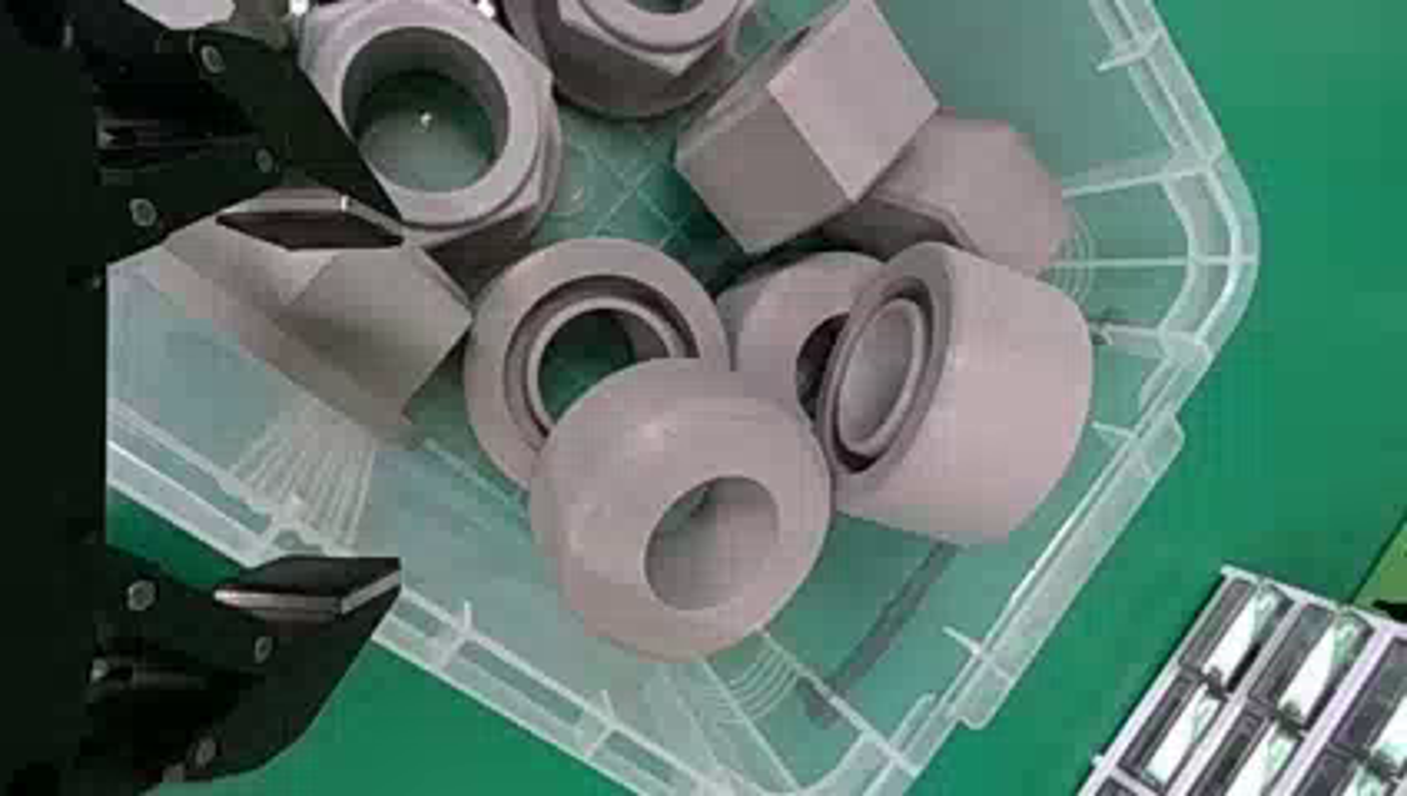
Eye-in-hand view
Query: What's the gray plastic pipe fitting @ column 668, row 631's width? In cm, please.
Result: It measures about 10.1 cm.
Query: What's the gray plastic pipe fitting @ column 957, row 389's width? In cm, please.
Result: It measures about 9.4 cm.
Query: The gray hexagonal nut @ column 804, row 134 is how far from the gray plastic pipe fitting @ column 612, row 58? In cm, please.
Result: approx 8.0 cm
